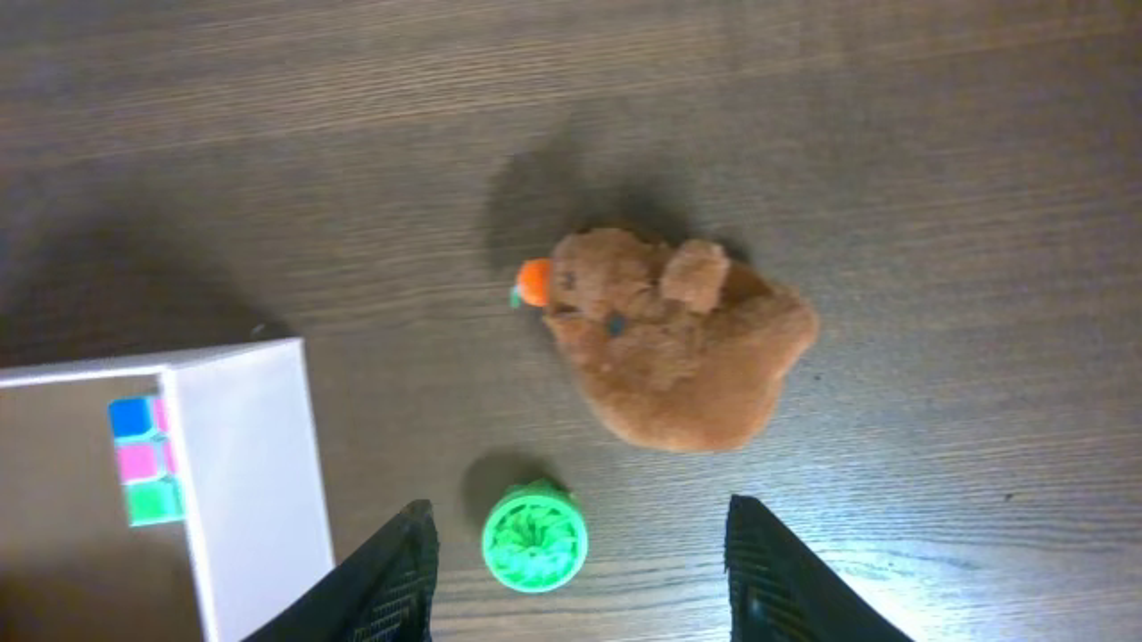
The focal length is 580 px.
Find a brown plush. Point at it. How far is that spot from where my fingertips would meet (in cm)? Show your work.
Where the fingertips would meet: at (564, 531), depth ~ 9.5 cm
Brown plush: at (684, 336), depth ~ 22.3 cm
Forward = object depth - fingertip depth = 22.3 - 9.5 = 12.8 cm
Right of the fingertips ~ 4.6 cm
Down from the fingertips ~ -2.8 cm
Distance = sqrt(forward**2 + right**2 + down**2) = sqrt(12.8**2 + 4.6**2 + (-2.8)**2) = 13.9 cm
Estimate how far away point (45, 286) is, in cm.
30.0
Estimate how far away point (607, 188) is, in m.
0.297
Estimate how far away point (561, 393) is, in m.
0.305
